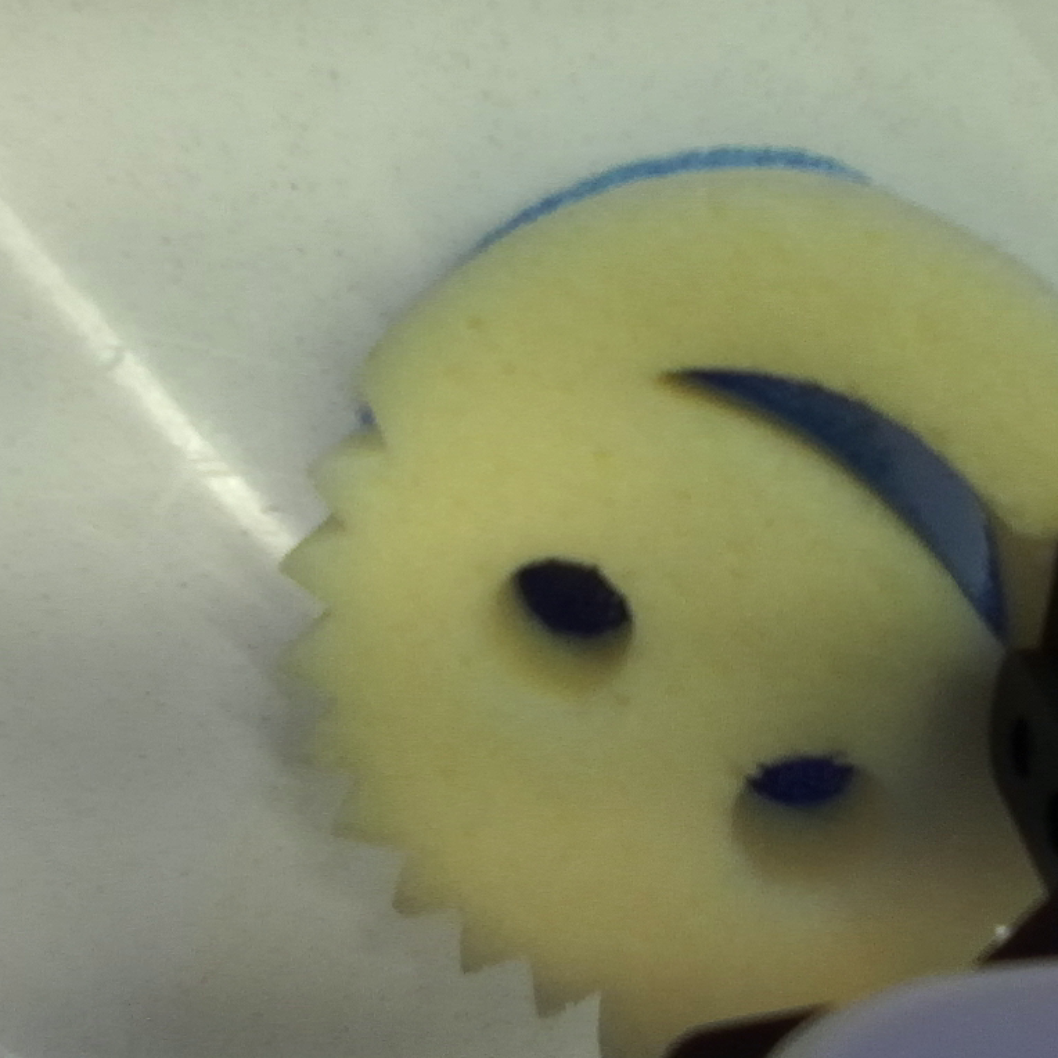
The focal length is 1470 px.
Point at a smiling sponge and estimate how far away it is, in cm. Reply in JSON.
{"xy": [648, 651], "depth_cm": 16.5}
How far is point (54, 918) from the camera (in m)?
0.213
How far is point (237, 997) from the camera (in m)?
0.220
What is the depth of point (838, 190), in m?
0.143
